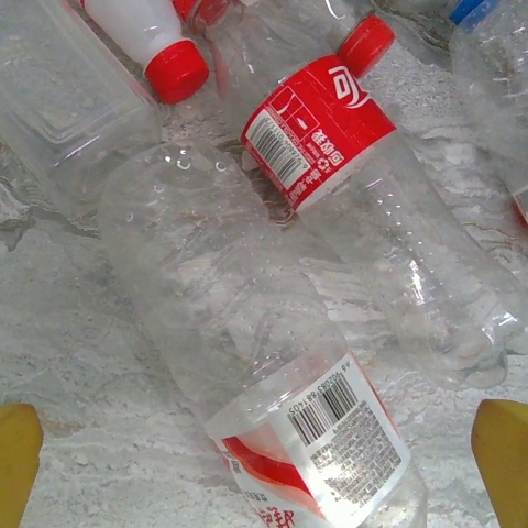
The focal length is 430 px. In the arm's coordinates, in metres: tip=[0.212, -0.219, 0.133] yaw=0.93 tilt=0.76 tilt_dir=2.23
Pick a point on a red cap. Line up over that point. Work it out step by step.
Red cap: at (178, 70)
Going straight down, the gripper lands at: (206, 410)
Offset right in the picture ≈ -0.016 m
Offset up in the picture ≈ 0.162 m
Picture right, in the arm's axes = (cos(yaw), sin(yaw)) = (cos(0.93), sin(0.93)) = (0.598, 0.802)
Picture up, in the arm's axes = (-sin(yaw), cos(yaw)) = (-0.802, 0.598)
Move = offset right × picture right + offset up × picture up = -0.016 × (0.598, 0.802) + 0.162 × (-0.802, 0.598) = (-0.139, 0.084) m
Target = tip + move = (0.212, -0.219) + (-0.139, 0.084) = (0.073, -0.135) m
Distance to move = √((-0.139)² + 0.084²) = 0.162 m
Lined up already (within 0.02 m)? 0.162 ≥ 0.02, so no
